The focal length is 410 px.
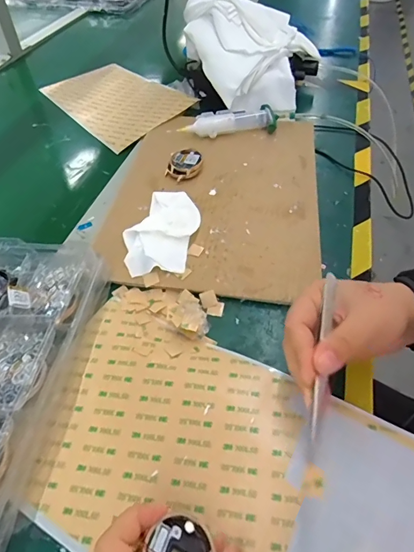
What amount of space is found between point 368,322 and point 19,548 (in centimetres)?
28.0

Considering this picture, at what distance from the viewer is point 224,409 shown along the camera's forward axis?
0.349m

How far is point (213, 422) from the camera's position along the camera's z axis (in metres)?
0.346

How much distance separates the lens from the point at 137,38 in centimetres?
110.6

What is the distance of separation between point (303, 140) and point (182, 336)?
349 millimetres

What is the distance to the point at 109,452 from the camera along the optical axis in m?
0.345

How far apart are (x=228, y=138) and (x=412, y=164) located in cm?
134.0

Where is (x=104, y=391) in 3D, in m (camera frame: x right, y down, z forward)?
(-0.085, 0.090, 0.369)

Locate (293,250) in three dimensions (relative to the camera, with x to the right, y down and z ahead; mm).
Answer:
(95, -31, 442)

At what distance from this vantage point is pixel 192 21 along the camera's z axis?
58.3cm

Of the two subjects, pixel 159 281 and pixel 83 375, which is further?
pixel 159 281

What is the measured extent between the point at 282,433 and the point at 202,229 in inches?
8.69

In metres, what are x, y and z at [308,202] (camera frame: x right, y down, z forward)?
(0.126, -0.093, 0.489)

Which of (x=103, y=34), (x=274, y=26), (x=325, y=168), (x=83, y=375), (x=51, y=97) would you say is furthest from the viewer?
(x=103, y=34)

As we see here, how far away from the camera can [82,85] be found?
73.4cm

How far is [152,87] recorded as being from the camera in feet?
2.298

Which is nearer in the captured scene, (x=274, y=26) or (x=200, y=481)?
(x=200, y=481)

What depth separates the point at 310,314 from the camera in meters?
0.313

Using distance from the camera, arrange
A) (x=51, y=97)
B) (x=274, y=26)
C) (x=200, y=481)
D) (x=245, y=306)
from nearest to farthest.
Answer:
(x=200, y=481)
(x=245, y=306)
(x=274, y=26)
(x=51, y=97)

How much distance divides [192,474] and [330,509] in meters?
0.097

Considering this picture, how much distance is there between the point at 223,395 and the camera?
1.161ft

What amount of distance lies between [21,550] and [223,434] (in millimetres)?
150

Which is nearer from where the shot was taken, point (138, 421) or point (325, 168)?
point (138, 421)
